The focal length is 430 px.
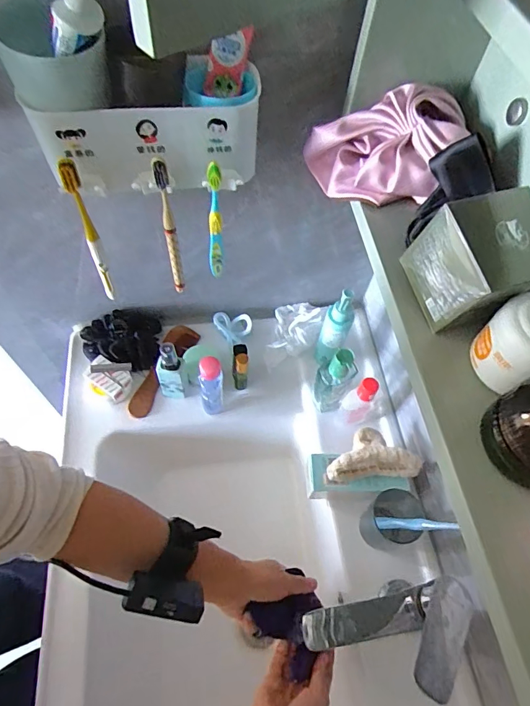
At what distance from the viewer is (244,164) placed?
41.7 cm

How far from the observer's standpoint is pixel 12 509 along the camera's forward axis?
321 millimetres

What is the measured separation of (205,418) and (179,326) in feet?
0.52

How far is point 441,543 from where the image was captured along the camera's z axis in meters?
0.54

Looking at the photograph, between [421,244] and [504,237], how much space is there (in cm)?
5.3

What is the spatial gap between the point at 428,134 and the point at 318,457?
1.289ft

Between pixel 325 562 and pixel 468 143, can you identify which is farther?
pixel 325 562

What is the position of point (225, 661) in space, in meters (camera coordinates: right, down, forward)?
(-0.056, 0.436, 0.613)

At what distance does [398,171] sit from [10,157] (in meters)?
0.39

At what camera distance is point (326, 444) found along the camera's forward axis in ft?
2.19

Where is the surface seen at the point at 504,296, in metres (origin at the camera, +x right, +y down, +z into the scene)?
(0.161, -0.038, 0.291)

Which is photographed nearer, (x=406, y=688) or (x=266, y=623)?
(x=266, y=623)

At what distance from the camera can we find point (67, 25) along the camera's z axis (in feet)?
0.98

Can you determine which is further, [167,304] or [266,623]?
[167,304]

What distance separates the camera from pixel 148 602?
15.08 inches

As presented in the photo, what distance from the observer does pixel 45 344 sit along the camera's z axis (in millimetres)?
740

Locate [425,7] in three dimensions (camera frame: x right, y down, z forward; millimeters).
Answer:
(133, -286, 360)

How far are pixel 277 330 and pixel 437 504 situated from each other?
0.34 m

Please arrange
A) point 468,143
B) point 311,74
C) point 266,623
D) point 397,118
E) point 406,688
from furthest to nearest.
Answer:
point 406,688, point 266,623, point 311,74, point 397,118, point 468,143

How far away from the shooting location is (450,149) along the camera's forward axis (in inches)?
13.89

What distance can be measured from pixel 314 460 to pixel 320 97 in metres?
0.43

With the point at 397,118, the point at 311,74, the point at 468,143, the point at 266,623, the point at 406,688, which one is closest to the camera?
the point at 468,143

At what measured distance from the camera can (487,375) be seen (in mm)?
300
